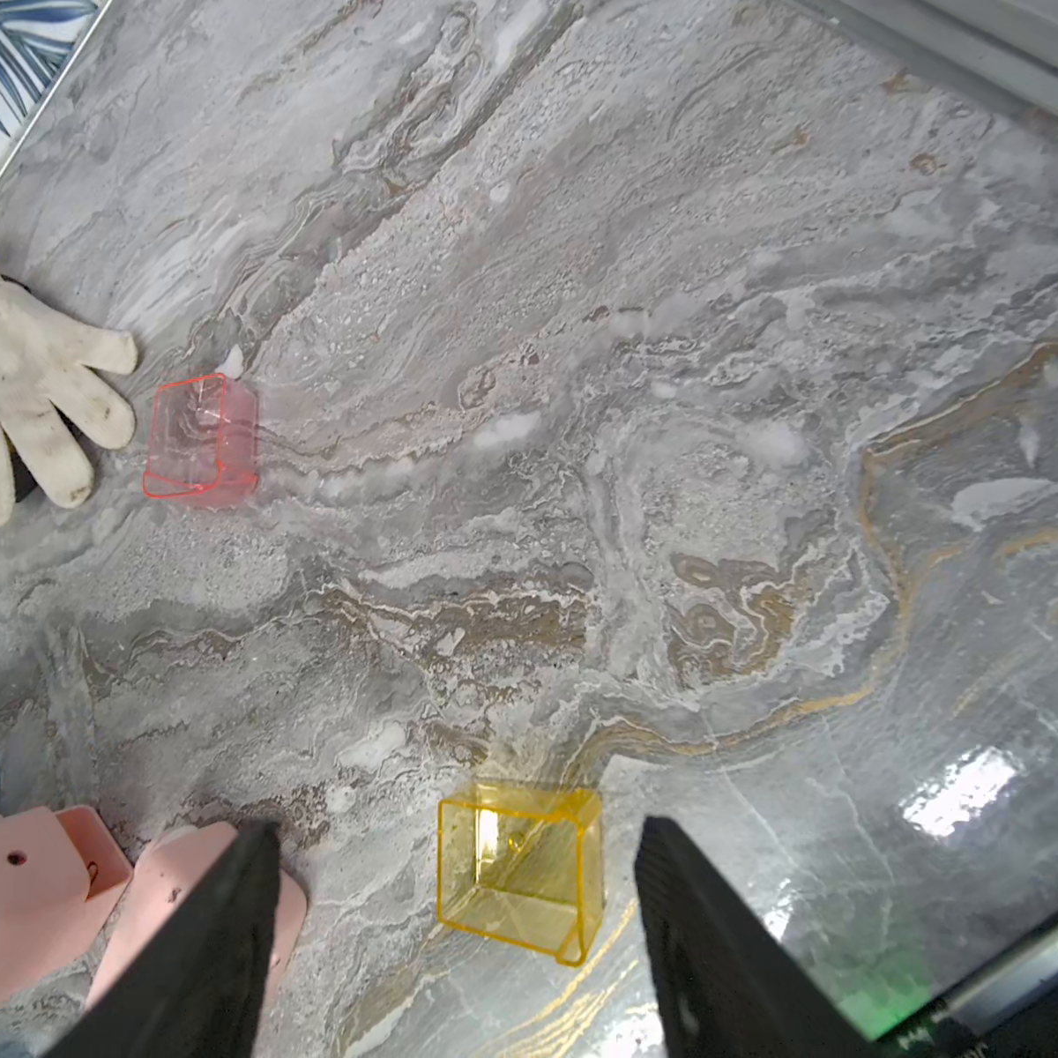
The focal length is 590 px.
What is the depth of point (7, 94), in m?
0.52
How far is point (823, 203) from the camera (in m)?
0.24
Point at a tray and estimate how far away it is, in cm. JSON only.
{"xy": [519, 869], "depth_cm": 25.2}
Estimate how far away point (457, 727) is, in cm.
27.1
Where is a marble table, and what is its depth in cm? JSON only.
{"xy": [741, 458], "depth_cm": 24.0}
